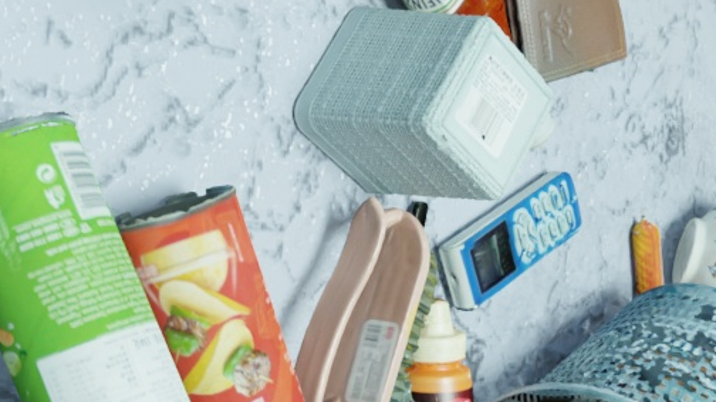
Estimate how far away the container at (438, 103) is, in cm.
75.7
